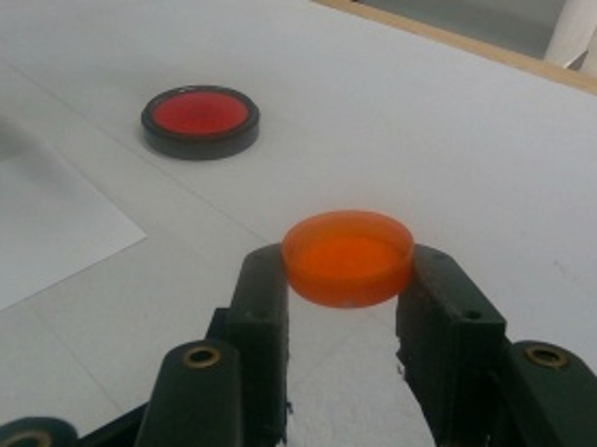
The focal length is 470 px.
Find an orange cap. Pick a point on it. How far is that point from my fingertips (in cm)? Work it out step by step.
Where the fingertips would meet: pixel (339, 283), depth ≈ 11.2 cm
Orange cap: pixel (347, 257), depth ≈ 9.9 cm
Forward = object depth − fingertip depth = 9.9 − 11.2 = -1.3 cm
Right of the fingertips ≈ 0.1 cm
Down from the fingertips ≈ -0.6 cm
Total distance = √(forward² + right² + down²) = √((-1.3)² + 0.1² + (-0.6)²) = 1.4 cm
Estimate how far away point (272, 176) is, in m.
0.252
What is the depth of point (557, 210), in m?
0.244
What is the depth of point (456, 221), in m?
0.234
